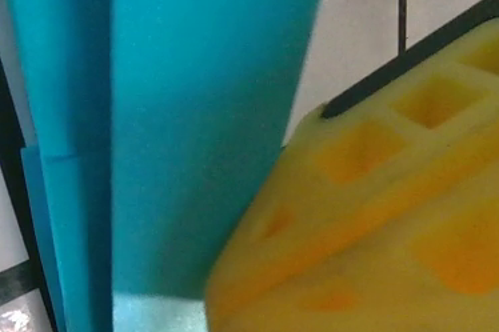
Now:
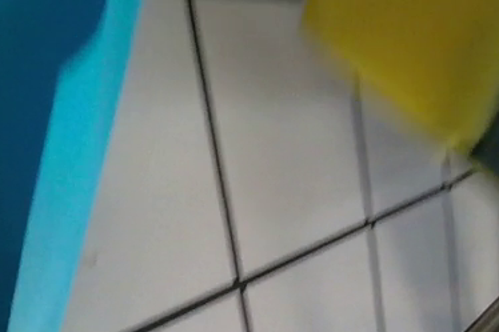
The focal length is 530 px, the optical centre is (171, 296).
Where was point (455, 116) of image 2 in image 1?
moved
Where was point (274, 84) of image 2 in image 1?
out of view
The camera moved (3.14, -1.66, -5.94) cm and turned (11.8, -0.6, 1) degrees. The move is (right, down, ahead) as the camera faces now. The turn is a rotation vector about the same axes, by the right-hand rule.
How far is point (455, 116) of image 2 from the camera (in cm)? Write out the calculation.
Same point in image 1: it moved, so can't triangulate
Estimated depth ≈ 8.0 cm
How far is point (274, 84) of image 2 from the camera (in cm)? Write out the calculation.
Same point in image 1: out of view, so can't triangulate
Estimated depth ≈ 19.9 cm
